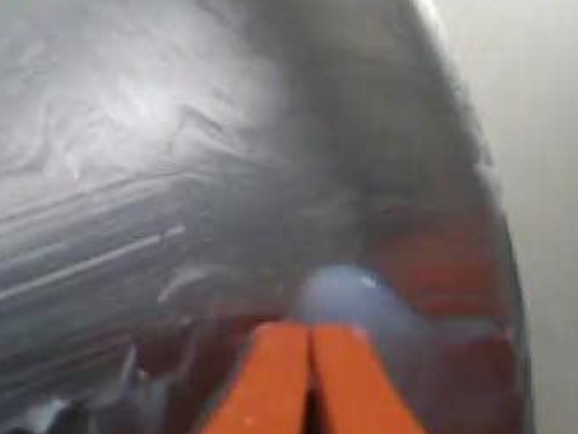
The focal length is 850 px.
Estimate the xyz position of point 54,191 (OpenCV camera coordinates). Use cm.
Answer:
(-3.2, -0.4, 11.8)

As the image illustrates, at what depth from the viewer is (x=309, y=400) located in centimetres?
10.1

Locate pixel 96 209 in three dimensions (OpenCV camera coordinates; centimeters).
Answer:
(-2.7, -0.1, 12.0)

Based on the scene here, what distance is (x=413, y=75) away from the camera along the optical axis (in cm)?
12.5

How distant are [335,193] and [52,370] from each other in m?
0.047

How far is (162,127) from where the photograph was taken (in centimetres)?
12.3

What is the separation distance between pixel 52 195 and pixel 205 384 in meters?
0.035

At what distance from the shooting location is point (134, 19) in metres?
0.121

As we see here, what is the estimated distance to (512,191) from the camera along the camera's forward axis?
0.143m

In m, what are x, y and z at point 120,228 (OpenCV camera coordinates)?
(-0.024, 0.002, 0.122)

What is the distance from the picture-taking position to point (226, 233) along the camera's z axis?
12.6 cm

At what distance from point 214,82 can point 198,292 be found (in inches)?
1.21

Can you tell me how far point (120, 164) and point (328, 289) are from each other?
36 millimetres

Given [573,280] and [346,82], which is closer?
[346,82]

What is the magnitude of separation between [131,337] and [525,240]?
2.64 inches

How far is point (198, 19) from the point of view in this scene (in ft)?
0.405

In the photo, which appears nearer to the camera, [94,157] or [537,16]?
[94,157]

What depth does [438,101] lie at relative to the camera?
12.6 cm

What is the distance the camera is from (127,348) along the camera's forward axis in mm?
122

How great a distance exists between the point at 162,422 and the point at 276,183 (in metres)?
0.038
